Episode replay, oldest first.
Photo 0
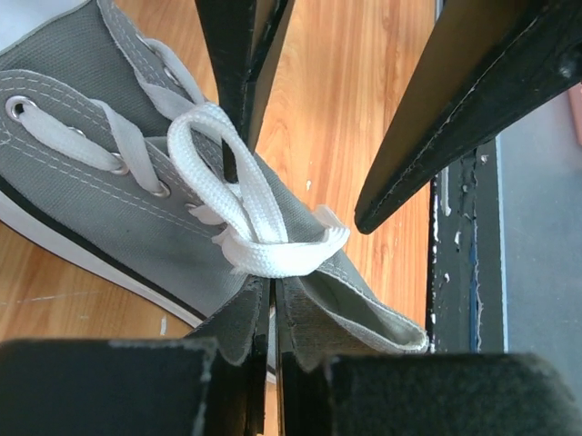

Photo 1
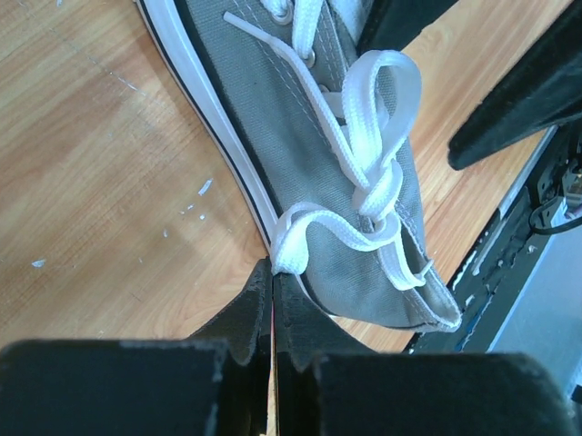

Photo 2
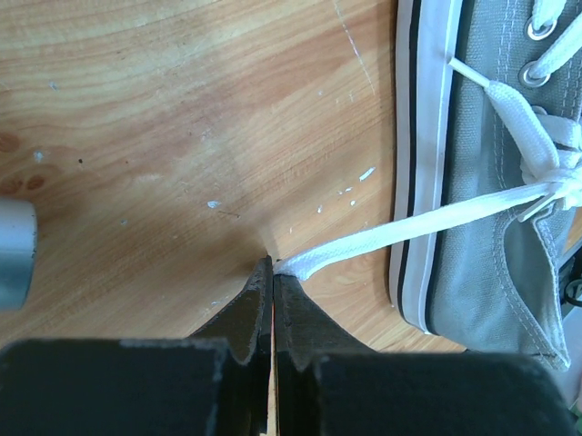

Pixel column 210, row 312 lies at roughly 5.8 inches from the camera.
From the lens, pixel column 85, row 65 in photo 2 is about 3.6 inches away.
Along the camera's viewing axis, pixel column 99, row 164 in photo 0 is 5.3 inches out.
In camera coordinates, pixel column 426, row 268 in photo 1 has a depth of 6.8 inches.
